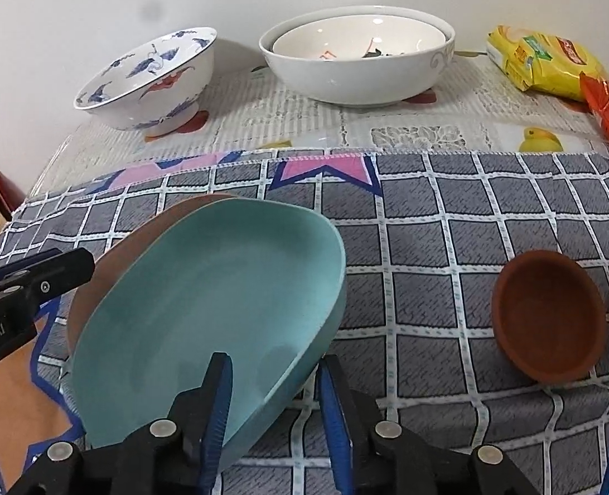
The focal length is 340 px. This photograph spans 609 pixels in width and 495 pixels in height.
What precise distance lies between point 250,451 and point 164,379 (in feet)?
0.18

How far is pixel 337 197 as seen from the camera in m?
0.24

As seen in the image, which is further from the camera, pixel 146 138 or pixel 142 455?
pixel 146 138

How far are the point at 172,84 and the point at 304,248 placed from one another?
0.781 ft

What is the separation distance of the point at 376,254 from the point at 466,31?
382 mm

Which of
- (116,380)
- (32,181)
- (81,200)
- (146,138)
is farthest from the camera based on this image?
(32,181)

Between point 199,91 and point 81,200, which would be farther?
point 199,91

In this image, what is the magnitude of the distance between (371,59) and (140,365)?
25.4 centimetres

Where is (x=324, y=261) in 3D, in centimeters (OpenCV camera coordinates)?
(0.9, 0.6, 15.2)

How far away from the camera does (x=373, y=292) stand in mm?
189

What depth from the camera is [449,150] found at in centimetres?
24.9

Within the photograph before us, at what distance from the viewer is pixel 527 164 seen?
23.0 centimetres

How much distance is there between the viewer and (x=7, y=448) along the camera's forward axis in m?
0.15

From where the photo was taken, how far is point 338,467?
0.07 m

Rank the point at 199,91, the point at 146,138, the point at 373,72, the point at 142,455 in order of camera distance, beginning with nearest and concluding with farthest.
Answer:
the point at 142,455, the point at 373,72, the point at 199,91, the point at 146,138

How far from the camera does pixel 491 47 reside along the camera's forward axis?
334mm

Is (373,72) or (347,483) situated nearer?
(347,483)

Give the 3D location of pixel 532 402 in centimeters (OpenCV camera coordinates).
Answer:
(11.6, 7.3, 13.0)

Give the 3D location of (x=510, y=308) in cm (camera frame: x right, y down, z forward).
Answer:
(10.8, 2.9, 15.4)

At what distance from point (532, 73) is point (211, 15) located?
38.8 cm

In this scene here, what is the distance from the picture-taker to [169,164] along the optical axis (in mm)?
288

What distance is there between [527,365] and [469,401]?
0.03 meters

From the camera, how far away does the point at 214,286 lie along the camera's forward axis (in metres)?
0.15
